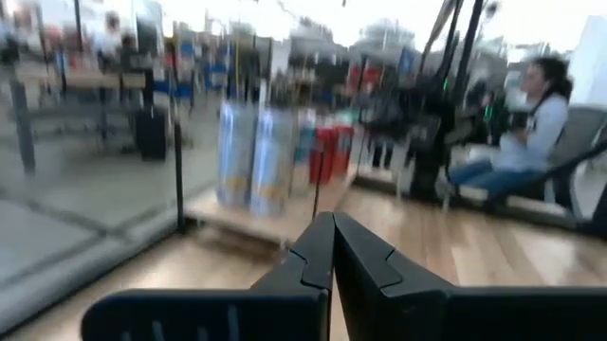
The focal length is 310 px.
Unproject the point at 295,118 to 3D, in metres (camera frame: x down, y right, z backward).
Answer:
(-0.076, -0.014, -0.431)

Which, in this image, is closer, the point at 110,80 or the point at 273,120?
the point at 273,120

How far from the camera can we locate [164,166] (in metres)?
3.285

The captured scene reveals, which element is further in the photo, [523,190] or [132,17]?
[132,17]

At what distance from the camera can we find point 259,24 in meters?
4.336

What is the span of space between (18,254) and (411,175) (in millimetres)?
2061

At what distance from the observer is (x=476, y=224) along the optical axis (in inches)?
25.11

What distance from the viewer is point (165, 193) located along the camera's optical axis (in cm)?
262.3

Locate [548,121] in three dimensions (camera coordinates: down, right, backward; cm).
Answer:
(-23.3, 109.5, -137.0)

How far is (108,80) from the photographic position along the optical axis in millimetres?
3164

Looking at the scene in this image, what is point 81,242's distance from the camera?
5.950ft

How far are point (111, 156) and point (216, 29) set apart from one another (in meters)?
2.253

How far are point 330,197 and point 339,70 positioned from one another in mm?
3803

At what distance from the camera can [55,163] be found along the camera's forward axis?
298.4cm

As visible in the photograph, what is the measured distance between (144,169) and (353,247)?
346.1 centimetres

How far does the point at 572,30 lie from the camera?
3.306 metres

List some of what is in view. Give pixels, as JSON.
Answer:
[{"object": "seated person", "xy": [535, 124]}]

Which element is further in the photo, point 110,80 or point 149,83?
point 149,83
